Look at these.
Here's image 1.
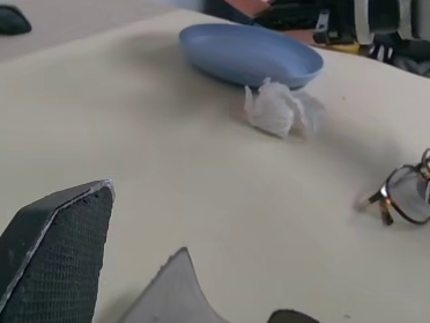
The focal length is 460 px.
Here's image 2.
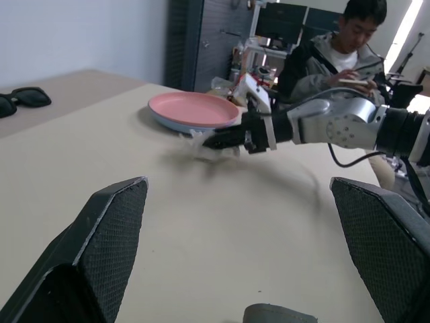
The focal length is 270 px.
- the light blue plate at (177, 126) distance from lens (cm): 51
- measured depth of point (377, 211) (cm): 7
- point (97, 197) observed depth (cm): 8
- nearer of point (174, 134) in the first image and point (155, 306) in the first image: point (155, 306) in the first image
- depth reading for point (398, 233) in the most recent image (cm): 7
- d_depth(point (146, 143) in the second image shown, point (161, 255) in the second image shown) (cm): 20
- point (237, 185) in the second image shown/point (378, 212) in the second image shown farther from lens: point (237, 185) in the second image shown
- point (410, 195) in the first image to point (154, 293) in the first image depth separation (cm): 16
